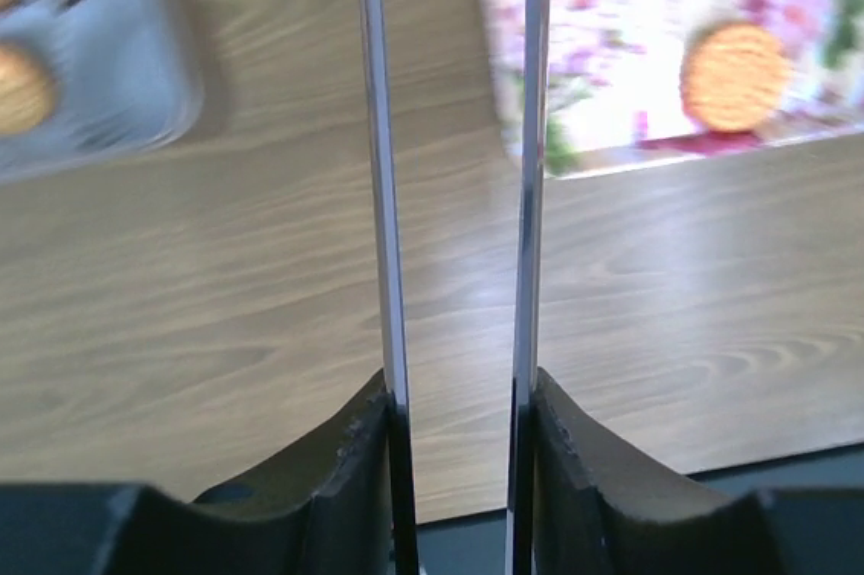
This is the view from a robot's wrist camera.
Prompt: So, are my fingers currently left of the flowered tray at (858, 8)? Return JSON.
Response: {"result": true}

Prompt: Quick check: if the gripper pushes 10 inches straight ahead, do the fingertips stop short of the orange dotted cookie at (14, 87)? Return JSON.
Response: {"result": false}

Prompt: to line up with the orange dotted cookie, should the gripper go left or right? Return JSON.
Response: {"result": "left"}

